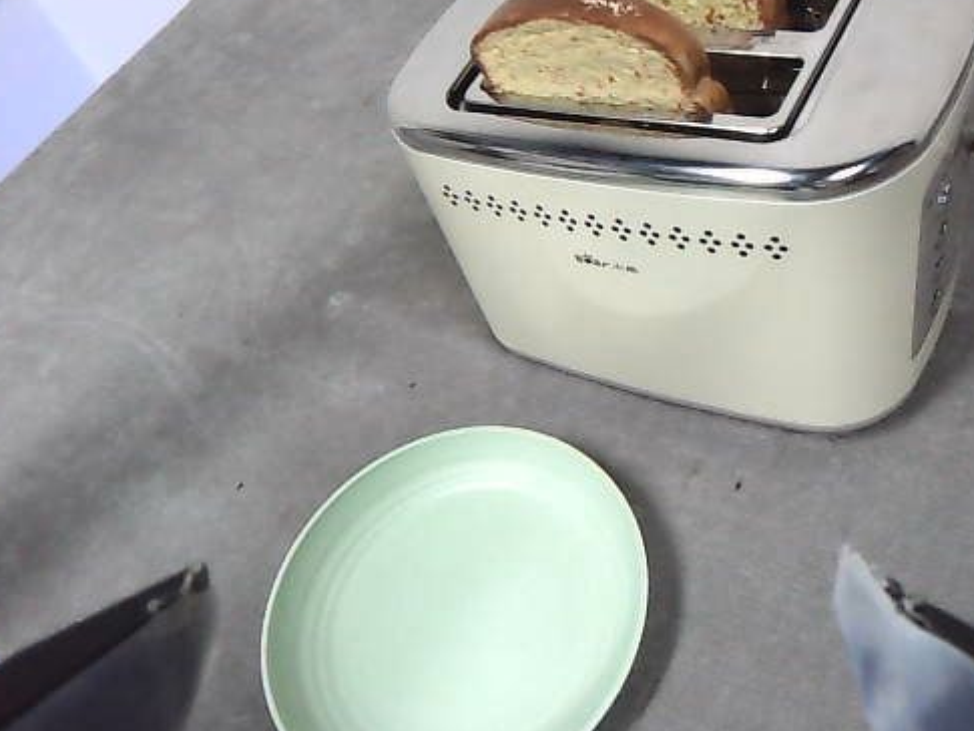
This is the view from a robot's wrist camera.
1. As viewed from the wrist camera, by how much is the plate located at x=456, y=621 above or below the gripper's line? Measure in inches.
7.5 in down
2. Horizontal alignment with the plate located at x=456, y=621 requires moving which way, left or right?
Left
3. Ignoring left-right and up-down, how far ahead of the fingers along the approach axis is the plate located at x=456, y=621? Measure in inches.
10.8 in
